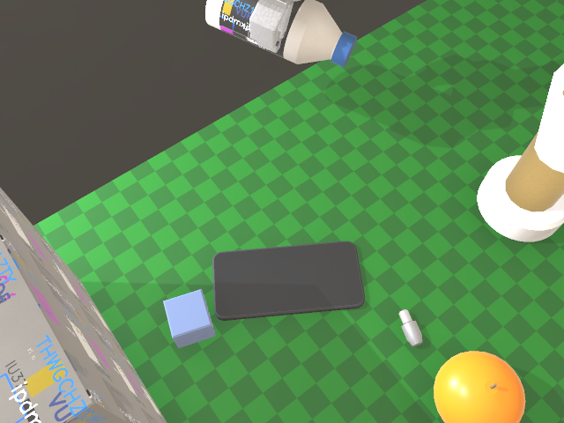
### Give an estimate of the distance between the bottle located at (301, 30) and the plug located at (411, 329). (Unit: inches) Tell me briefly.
Just about 11.6 inches.

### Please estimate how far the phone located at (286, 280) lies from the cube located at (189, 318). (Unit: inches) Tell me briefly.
Estimated: 4.2 inches.

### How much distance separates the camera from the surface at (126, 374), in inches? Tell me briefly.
The surface at (126, 374) sits about 16.7 inches away.

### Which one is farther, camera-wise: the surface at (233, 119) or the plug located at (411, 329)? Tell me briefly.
The surface at (233, 119).

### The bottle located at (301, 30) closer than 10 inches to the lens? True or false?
False.

